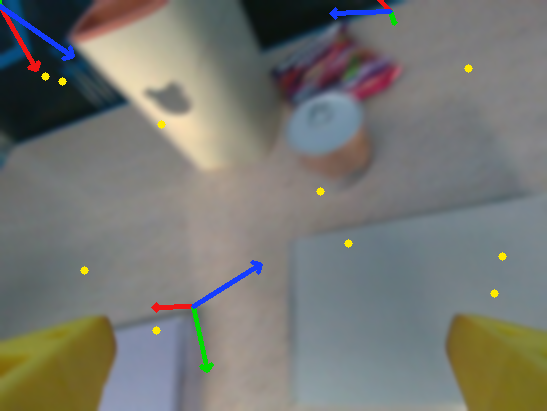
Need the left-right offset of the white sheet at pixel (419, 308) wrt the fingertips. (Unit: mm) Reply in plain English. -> 97 mm to the right, approximately.
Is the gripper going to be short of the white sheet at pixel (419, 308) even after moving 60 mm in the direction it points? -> yes
